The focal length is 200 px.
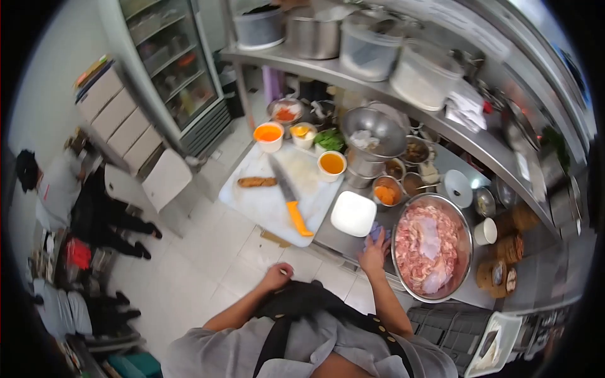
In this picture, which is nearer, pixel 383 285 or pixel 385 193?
pixel 383 285

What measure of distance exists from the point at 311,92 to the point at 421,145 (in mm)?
546

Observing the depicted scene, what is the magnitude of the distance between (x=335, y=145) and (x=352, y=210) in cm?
26.0

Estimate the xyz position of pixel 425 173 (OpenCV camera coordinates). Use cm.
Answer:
(49.9, -4.4, 68.9)

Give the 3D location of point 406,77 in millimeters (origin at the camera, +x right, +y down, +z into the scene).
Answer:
(200, -208, 302)

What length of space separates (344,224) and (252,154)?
440 mm

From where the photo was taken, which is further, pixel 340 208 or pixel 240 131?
pixel 240 131

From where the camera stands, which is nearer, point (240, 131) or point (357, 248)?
point (357, 248)

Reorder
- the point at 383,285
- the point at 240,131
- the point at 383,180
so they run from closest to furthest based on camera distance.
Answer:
1. the point at 383,285
2. the point at 383,180
3. the point at 240,131

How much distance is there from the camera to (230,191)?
2.278 ft

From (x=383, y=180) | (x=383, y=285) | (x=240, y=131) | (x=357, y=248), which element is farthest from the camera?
(x=240, y=131)

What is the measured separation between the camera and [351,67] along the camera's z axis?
1.103ft

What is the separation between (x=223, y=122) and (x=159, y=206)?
93.0 centimetres

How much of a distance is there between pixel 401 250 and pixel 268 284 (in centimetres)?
43.0

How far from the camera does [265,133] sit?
73.9cm

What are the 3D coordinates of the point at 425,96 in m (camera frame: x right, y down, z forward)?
(0.236, -0.170, 0.296)

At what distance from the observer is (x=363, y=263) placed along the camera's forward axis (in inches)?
20.52

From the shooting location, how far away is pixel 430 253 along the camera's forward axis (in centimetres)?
55.8

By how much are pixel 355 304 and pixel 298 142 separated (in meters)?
1.24

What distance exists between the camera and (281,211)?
2.157ft

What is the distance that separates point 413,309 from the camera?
3.904ft

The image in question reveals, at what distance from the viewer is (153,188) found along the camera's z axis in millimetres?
1095

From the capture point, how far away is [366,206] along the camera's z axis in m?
0.67
